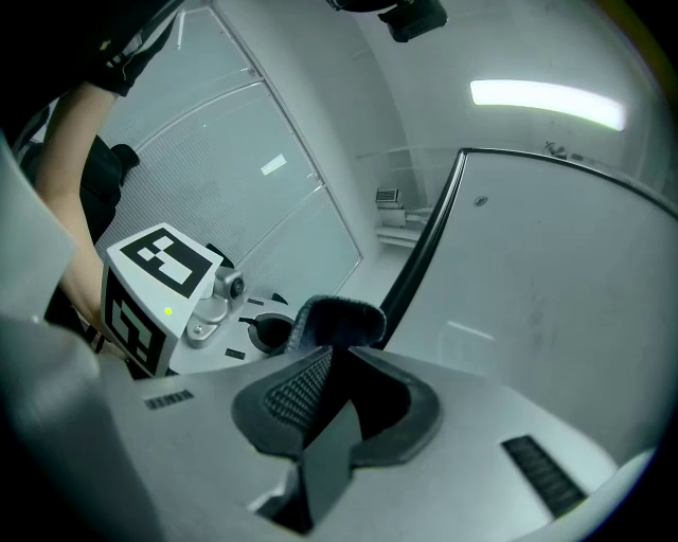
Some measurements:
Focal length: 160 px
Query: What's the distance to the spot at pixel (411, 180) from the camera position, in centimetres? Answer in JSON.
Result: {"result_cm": 214.8}
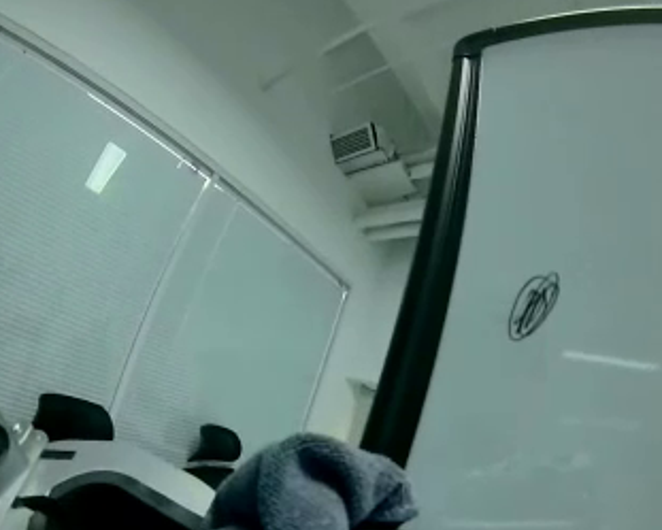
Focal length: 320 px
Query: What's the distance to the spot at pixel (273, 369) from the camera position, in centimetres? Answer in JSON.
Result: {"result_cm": 175.0}
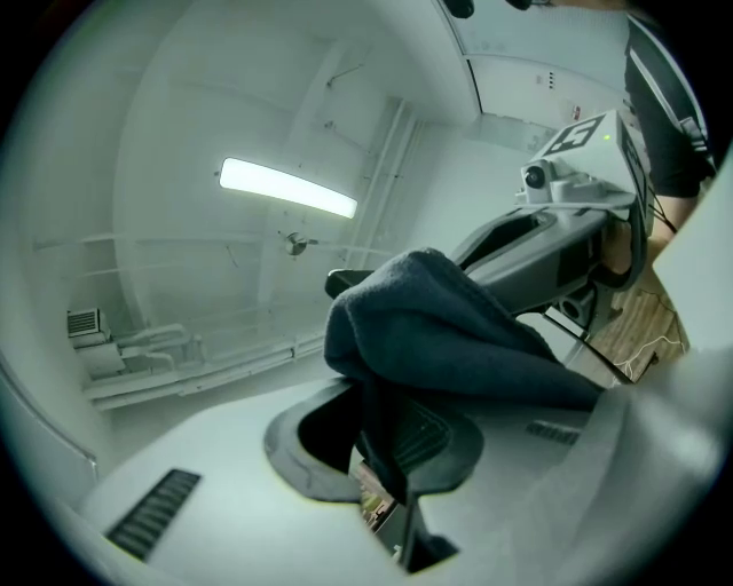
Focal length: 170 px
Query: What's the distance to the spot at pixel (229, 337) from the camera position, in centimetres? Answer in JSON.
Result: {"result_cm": 173.1}
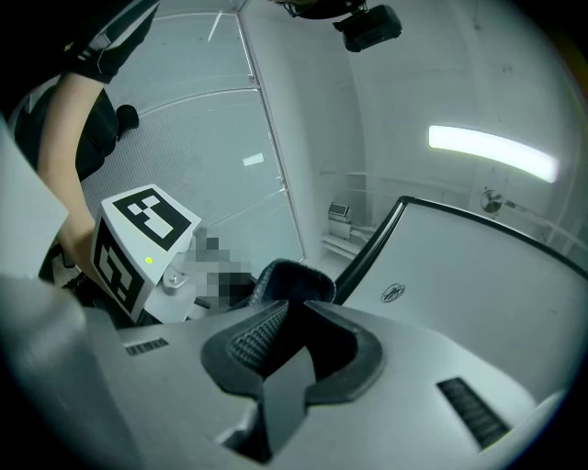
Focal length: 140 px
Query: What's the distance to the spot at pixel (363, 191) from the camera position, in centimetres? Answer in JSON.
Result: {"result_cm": 216.3}
